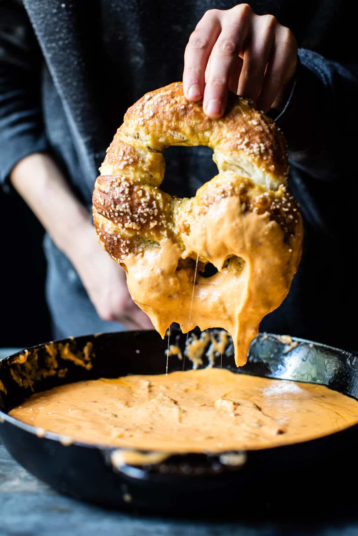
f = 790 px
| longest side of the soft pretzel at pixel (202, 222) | 22 centimetres. |
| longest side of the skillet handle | 9 centimetres. |
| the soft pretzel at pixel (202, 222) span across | 15 centimetres. |
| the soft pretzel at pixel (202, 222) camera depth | 60 centimetres. |
